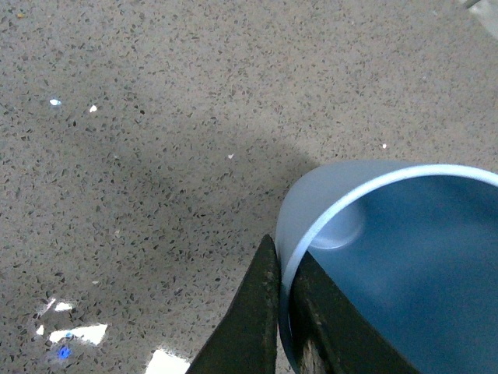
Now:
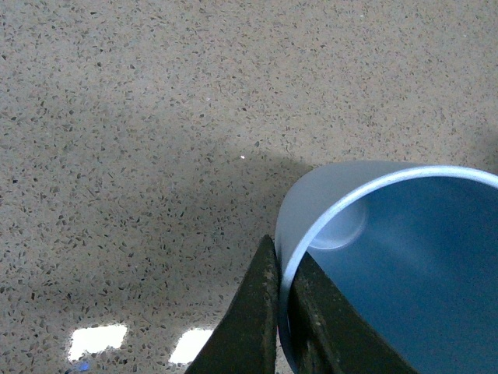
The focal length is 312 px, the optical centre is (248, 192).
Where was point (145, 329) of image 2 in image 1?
out of view
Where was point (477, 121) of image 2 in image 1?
out of view
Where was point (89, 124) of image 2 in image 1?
hidden
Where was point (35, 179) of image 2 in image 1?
hidden
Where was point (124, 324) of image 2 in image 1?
out of view
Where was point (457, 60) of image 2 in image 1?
out of view
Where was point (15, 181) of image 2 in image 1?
hidden
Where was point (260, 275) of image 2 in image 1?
on the gripper
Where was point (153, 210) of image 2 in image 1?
hidden
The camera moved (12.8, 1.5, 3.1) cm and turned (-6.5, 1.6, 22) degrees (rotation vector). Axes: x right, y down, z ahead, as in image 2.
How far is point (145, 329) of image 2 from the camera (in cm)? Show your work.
In image 1: out of view, so can't triangulate
Depth ≈ 16.2 cm
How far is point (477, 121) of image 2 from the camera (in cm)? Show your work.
In image 1: out of view, so can't triangulate
Depth ≈ 28.1 cm
